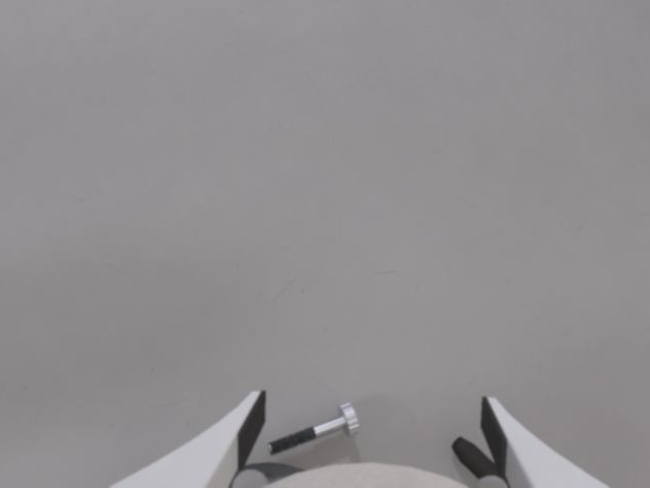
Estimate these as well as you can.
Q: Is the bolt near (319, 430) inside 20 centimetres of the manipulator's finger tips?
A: Yes
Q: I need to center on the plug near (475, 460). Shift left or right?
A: Right
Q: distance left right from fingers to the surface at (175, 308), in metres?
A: 0.089 metres to the left
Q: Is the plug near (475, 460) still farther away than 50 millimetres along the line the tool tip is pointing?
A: Yes
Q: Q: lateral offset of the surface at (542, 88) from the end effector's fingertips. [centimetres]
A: 10.7 centimetres to the right
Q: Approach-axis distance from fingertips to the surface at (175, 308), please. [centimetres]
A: 8.9 centimetres
